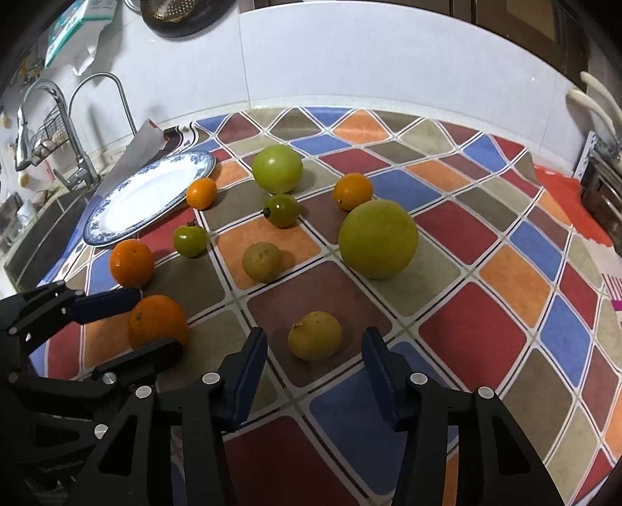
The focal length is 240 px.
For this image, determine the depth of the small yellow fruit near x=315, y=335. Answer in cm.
Roughly 11.5 cm.

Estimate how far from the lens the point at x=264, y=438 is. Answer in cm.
Approximately 9.9 cm.

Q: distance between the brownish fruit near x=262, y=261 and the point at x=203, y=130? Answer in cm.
Approximately 39.2 cm.

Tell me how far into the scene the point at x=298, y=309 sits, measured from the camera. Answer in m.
0.149 m from the camera.

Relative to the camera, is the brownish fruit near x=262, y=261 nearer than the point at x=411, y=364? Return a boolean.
false

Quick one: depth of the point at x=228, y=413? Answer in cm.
It's roughly 6.3 cm from the lens.

